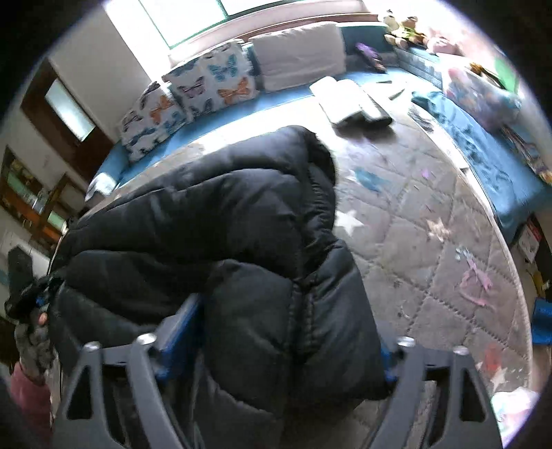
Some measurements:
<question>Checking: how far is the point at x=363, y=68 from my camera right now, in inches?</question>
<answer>around 40.5 inches</answer>
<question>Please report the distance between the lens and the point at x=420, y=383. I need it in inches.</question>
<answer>around 1.8 inches</answer>
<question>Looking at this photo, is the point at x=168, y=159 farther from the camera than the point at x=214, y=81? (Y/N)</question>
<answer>N</answer>
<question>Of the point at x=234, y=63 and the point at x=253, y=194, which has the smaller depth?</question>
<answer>the point at x=253, y=194</answer>
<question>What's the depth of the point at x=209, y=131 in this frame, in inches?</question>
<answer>around 42.3 inches</answer>
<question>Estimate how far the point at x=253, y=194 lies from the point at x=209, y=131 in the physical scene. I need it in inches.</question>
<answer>around 47.5 inches</answer>
